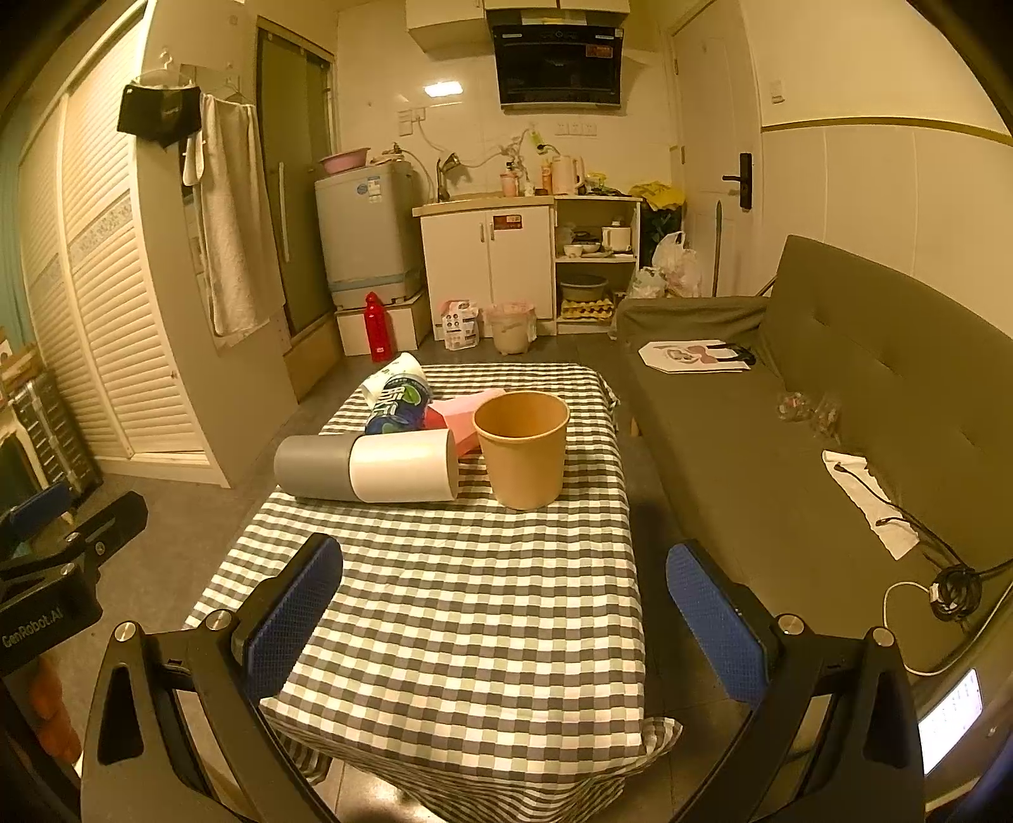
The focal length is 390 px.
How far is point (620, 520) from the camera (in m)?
0.35
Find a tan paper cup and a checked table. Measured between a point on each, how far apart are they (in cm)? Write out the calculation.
Tan paper cup: pixel (522, 447), depth ≈ 32.5 cm
Checked table: pixel (456, 634), depth ≈ 26.1 cm
Offset in the image plane ≈ 14.7 cm
Depth offset = 32.5 - 26.1 = 6.4 cm
Total distance = √(offset in the image plane² + depth offset²) = √(14.7² + 6.4²) = 16.0 cm
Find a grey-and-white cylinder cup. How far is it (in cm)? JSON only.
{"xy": [367, 469], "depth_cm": 35.5}
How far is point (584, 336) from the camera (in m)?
2.15
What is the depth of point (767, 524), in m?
0.56
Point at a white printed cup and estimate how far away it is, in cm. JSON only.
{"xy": [386, 377], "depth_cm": 52.1}
